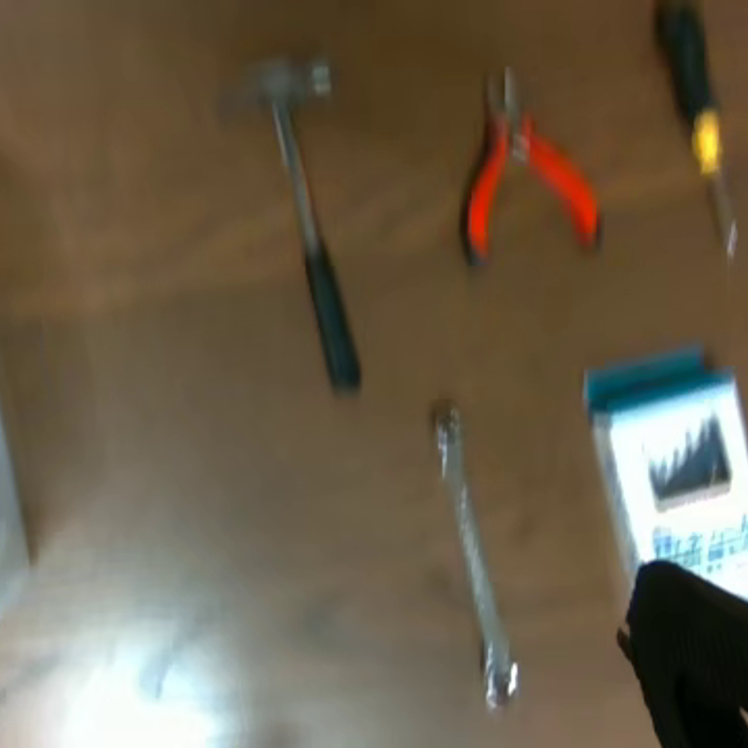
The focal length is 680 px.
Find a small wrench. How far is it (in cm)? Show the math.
Pixel: (497, 661)
Opposite edges: (446, 401), (505, 702)
Size in pixels = sqrt((505 - 446)^2 + (702 - 401)^2) = 307 px
Physical size: about 17.6 cm
Depth = focal length * physical size / size in pixels = 680 * 17.6 / 307 = 39.0 cm
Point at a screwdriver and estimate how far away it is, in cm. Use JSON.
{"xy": [682, 40], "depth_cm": 38.2}
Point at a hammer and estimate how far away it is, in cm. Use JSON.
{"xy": [285, 84], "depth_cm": 37.7}
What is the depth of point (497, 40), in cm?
38.9
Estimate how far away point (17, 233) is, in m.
0.365
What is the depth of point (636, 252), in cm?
39.4
